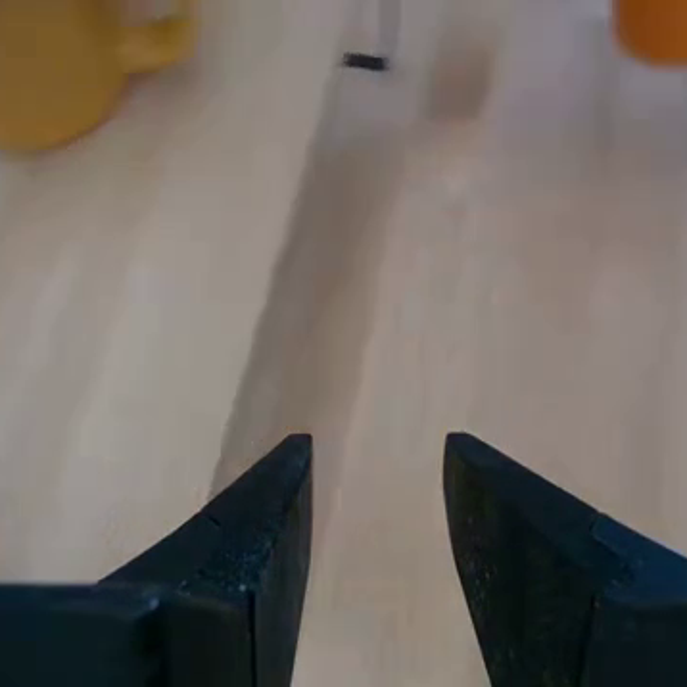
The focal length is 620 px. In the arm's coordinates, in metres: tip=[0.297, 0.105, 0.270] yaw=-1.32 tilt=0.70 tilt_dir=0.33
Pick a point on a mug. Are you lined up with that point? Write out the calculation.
Mug: at (20, 62)
Going straight down, the gripper lands at: (367, 539)
Error right in the image ≈ -0.132 m
Error up in the image ≈ 0.168 m
Image right, in the arm's axes = (cos(yaw), sin(yaw)) = (cos(-1.32), sin(-1.32)) = (0.248, -0.969)
Image up, in the arm's axes = (-sin(yaw), cos(yaw)) = (0.969, 0.248)
Move = error right · image right + error up · image up = -0.132 · (0.248, -0.969) + 0.168 · (0.969, 0.248) = (0.130, 0.170) m
New position = tip + move = (0.297, 0.105) + (0.130, 0.170) = (0.427, 0.275) m
Distance to move = √(0.130² + 0.170²) = 0.214 m
Lined up (within 0.02 m)? 0.214 ≥ 0.02, so no
